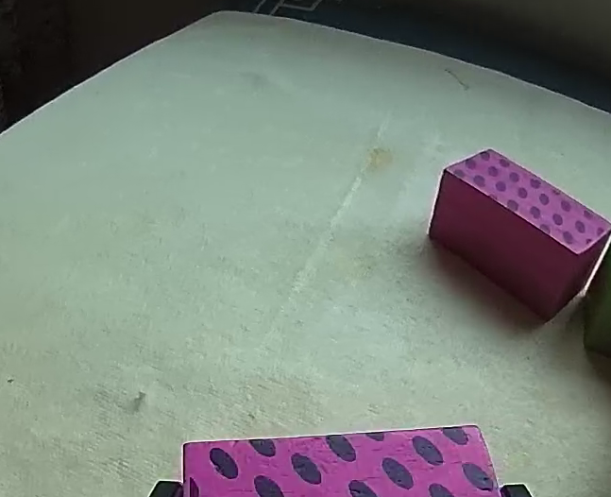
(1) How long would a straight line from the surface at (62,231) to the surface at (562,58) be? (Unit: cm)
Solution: ~39.1 cm
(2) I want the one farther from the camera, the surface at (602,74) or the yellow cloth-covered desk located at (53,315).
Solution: The surface at (602,74)
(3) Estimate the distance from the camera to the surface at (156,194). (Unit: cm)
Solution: ~23.0 cm
